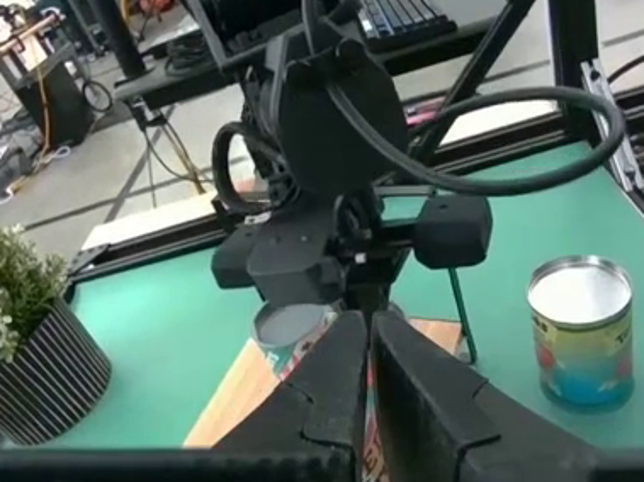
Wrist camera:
Question: Find which of the spot at pixel x=158, y=389 and the spot at pixel x=56, y=185 lies farther from the camera.
A: the spot at pixel x=56, y=185
B: the spot at pixel x=158, y=389
Answer: A

Question: Say whether the spot at pixel x=634, y=431 is located less than 50 centimetres from the camera that shot this.
A: Yes
B: No
Answer: A

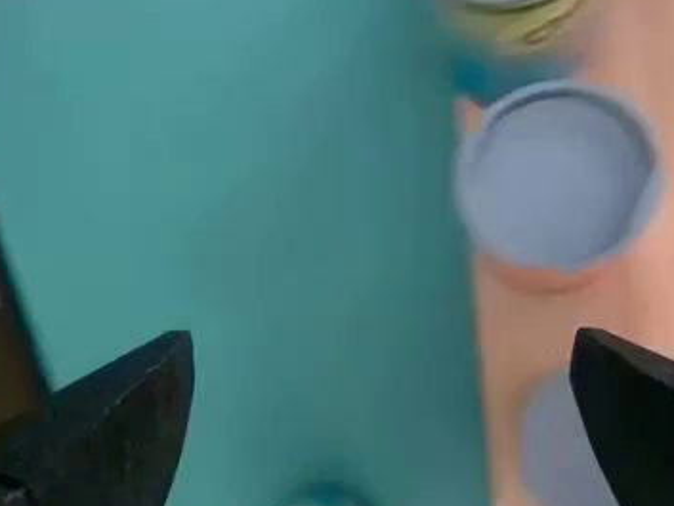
Question: Find which of the spot at pixel x=371, y=274 and the spot at pixel x=569, y=285 lies farther from the camera.
A: the spot at pixel x=371, y=274
B: the spot at pixel x=569, y=285
Answer: A

Question: Say whether the spot at pixel x=71, y=302 is located less than 30 centimetres from the camera that shot this.
A: Yes
B: No
Answer: B

